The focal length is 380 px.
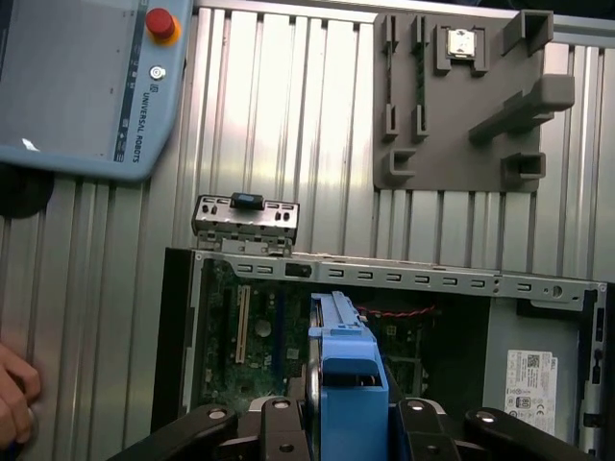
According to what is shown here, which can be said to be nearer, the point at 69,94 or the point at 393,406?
the point at 393,406

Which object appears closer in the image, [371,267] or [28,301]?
[371,267]

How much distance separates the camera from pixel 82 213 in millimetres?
449

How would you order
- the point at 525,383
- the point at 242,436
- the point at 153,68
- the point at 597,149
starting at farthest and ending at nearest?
the point at 597,149 > the point at 153,68 > the point at 525,383 > the point at 242,436

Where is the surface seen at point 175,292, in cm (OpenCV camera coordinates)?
(-9.8, 4.3, 28.1)

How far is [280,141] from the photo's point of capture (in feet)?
1.509

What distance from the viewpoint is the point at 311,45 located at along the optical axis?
1.524 feet

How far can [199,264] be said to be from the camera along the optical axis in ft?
0.944

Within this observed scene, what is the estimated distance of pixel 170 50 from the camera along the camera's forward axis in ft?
1.384

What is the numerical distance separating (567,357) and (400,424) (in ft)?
0.922

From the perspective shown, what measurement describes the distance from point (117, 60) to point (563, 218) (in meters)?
0.564

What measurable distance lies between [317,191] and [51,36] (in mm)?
350

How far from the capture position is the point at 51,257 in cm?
44.7

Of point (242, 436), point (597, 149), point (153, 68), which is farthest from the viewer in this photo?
point (597, 149)

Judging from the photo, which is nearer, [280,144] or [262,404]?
[262,404]

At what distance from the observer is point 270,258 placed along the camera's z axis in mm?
285

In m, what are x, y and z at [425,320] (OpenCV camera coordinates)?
(0.137, 0.099, 0.440)

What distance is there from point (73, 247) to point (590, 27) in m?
0.698

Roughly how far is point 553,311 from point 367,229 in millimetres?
212

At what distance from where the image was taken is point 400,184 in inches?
18.03

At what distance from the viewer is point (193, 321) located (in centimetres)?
28.7

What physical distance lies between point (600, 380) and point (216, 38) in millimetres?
520

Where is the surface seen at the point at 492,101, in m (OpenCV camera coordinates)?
(0.228, -0.165, 0.464)
